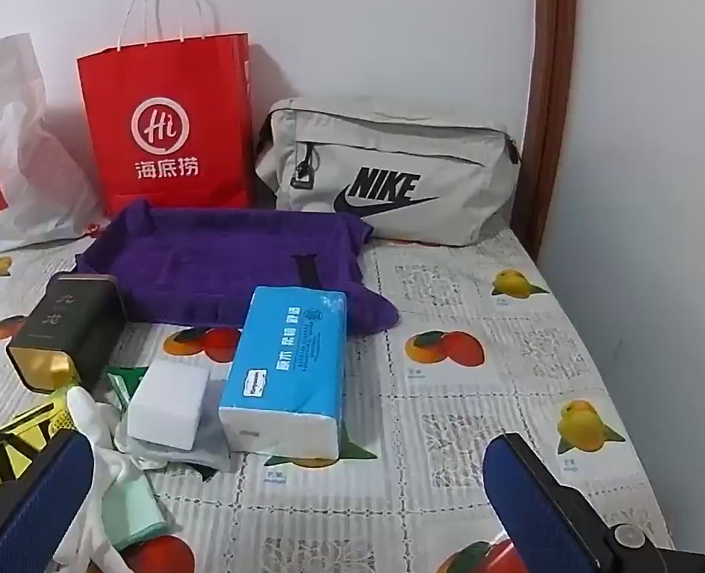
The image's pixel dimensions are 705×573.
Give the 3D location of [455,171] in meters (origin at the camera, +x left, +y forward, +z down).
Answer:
(-0.144, 0.608, -0.157)

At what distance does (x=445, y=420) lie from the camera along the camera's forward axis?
38.5 centimetres

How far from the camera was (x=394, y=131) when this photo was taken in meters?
0.604

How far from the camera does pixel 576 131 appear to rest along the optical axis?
2.205 ft

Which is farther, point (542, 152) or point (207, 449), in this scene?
point (542, 152)

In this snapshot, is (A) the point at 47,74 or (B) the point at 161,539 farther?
(A) the point at 47,74

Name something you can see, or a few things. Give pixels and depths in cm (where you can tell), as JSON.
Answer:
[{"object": "white glove", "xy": [87, 516]}, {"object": "purple towel tray", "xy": [220, 258], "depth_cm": 57.4}, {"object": "white sponge block", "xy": [168, 400], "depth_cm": 30.7}, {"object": "blue tissue pack", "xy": [291, 369], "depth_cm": 34.5}, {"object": "dark tin box", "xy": [66, 332], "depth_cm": 35.1}]

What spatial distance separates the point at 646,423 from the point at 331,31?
728mm

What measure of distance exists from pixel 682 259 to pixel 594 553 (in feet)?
1.774

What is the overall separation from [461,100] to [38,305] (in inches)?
27.35

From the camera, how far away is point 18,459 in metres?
0.274

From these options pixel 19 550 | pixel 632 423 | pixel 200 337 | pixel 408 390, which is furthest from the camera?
pixel 632 423

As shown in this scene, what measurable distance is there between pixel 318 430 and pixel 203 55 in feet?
1.610

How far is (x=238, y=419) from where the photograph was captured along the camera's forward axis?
0.319 m

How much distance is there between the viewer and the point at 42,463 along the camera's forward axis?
0.076 metres

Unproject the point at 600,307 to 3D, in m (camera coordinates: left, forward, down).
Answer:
(-0.387, 0.638, 0.029)

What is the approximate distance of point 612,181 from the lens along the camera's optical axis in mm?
595

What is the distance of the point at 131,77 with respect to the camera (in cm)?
52.7
